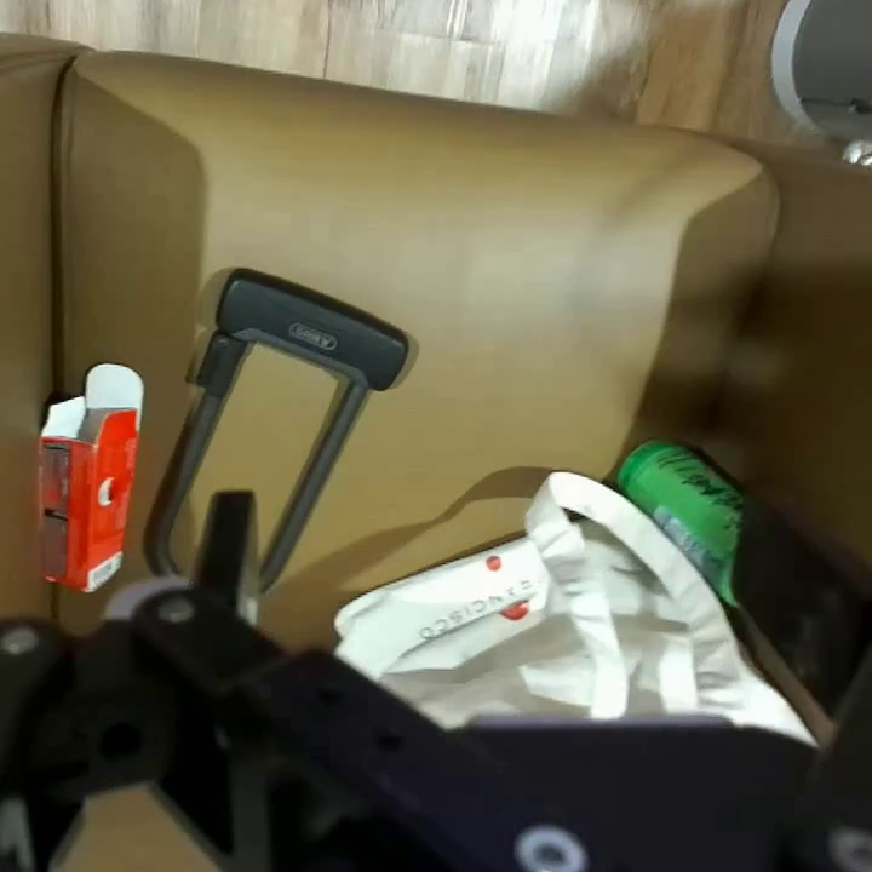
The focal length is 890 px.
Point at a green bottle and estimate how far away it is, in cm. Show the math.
Pixel: (682, 503)
Opposite edges: (672, 539), (733, 482)
Apparent span = sqrt((733 - 672)^2 + (539 - 482)^2) = 83 px
Actual span ≈ 6.5 cm
Depth = focal length * actual span / apparent span = 890 * 6.5 / 83 = 69.7 cm
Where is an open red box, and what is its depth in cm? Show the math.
Pixel: (86, 491)
Opposite edges: (70, 589), (98, 365)
Apparent span = sqrt((98 - 70)^2 + (589 - 365)^2) = 226 px
Actual span ≈ 18.0 cm
Depth = focal length * actual span / apparent span = 890 * 18.0 / 226 = 70.9 cm
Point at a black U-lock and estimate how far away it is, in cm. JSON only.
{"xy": [311, 325], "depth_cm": 63.2}
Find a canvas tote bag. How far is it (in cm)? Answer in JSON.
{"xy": [474, 606], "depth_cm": 74.4}
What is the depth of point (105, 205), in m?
0.611
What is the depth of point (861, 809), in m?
0.073
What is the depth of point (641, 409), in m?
0.731
